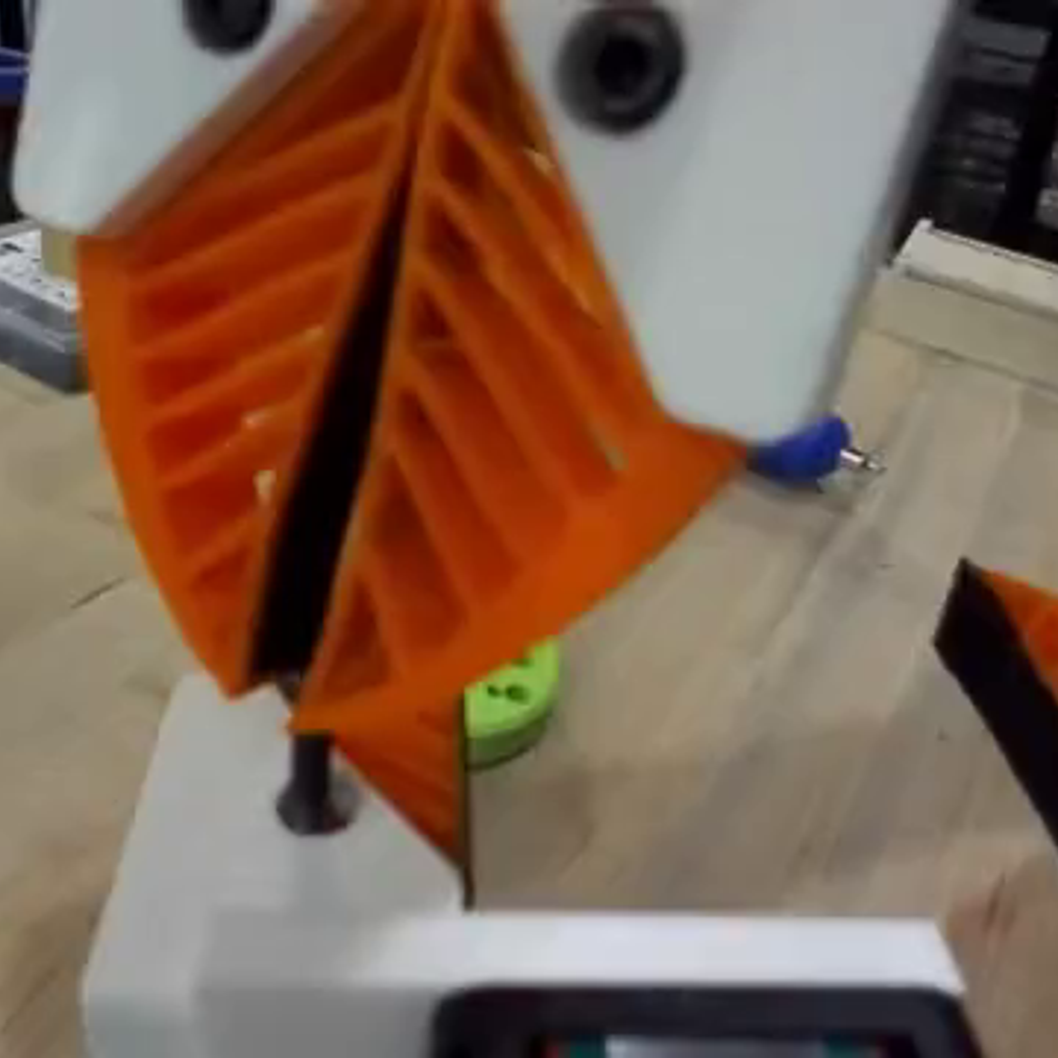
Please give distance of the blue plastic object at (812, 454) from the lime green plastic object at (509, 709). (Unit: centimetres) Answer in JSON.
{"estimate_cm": 27.0}

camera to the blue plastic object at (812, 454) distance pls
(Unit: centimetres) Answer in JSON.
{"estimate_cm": 55.8}

